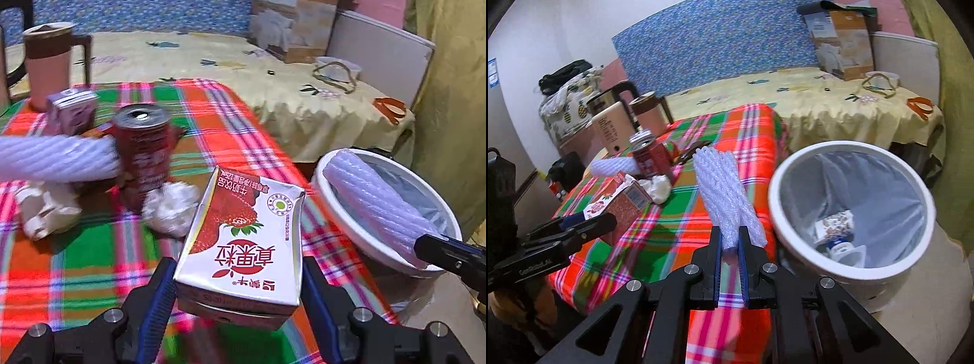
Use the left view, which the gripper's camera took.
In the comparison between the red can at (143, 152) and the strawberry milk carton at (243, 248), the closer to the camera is the strawberry milk carton.
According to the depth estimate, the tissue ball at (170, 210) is 20 centimeters from the camera.
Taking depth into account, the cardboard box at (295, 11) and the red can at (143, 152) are 126 centimeters apart.
